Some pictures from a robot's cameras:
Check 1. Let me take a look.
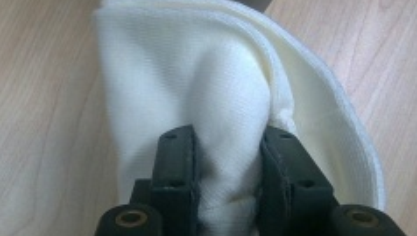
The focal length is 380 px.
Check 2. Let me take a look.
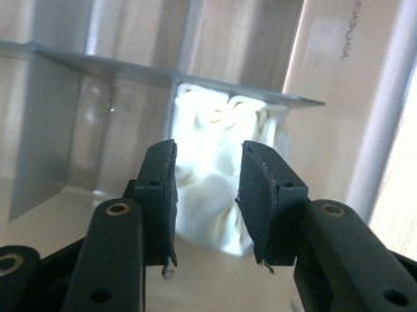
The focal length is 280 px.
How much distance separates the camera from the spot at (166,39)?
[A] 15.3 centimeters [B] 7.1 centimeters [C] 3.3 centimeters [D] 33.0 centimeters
A
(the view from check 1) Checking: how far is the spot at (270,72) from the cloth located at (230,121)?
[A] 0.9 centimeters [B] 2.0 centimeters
B
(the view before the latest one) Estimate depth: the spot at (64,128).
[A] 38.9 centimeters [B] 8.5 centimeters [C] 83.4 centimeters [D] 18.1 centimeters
D
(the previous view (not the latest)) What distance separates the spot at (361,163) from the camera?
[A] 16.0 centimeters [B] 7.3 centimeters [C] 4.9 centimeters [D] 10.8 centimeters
D
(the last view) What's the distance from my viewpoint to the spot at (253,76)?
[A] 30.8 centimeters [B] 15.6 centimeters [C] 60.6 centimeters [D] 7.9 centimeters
B
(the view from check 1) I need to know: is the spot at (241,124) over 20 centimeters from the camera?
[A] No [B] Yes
A
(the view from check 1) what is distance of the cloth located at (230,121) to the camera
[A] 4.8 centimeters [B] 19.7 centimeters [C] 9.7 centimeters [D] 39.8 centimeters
C
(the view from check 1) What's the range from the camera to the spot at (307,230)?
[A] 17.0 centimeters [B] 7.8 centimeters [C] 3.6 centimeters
B
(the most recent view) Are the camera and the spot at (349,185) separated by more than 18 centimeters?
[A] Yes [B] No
B
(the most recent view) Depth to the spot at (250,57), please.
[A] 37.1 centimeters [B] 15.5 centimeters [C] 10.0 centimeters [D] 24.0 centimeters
B
